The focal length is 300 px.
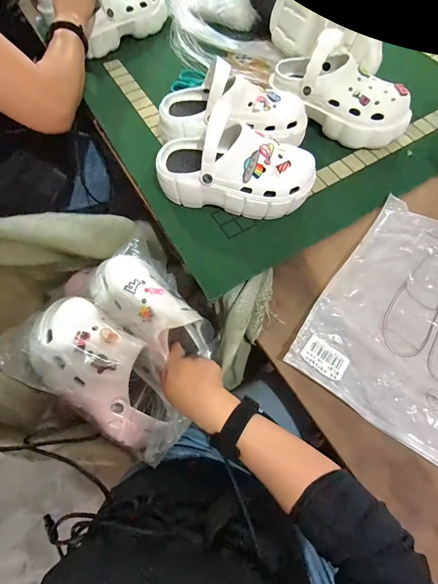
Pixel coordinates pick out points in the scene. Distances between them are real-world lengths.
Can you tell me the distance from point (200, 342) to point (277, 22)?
2.238 ft

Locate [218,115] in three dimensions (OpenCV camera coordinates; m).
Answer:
(0.000, -0.243, 0.414)

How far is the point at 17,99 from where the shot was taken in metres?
0.483

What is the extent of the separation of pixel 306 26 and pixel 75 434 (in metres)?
0.828

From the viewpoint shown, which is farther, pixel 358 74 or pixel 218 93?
pixel 358 74

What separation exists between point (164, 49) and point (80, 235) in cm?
56.2

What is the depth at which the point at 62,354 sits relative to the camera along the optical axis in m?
0.391

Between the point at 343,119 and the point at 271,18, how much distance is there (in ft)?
1.016

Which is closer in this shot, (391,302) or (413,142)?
(391,302)

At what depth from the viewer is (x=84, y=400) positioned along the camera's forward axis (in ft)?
1.328

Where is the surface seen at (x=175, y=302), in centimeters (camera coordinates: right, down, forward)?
(-6.6, 1.6, 45.2)

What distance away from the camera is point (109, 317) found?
1.478 ft

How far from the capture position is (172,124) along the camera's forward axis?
51.6cm

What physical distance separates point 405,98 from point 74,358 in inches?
26.43

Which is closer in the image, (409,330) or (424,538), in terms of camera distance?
(424,538)

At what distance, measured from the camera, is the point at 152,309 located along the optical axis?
43.4 cm

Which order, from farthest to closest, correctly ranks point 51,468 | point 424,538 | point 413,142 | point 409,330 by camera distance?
point 51,468, point 413,142, point 409,330, point 424,538

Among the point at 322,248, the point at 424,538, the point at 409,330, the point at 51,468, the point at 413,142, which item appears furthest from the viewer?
the point at 51,468

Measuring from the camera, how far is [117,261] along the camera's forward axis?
0.450 m

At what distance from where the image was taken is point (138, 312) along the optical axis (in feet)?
1.436

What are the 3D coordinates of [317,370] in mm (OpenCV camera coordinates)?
(137, 109, 416)

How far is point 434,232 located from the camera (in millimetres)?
491

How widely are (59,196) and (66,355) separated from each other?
1.685 feet
